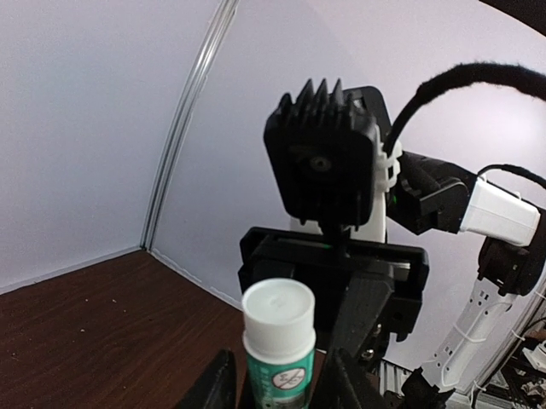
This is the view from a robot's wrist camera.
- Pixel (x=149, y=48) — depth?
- About 0.518 metres from the camera.
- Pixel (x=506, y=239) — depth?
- About 0.263 metres from the camera.
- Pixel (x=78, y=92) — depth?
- About 0.414 metres from the camera.
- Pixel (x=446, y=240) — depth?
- About 0.566 metres from the camera.
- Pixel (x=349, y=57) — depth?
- About 0.579 metres from the camera.
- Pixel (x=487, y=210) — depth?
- About 0.233 metres from the camera.
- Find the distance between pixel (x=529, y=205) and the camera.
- I'd say 0.260 metres.
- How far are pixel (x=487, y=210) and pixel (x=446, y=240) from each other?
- Just about 0.378 metres.
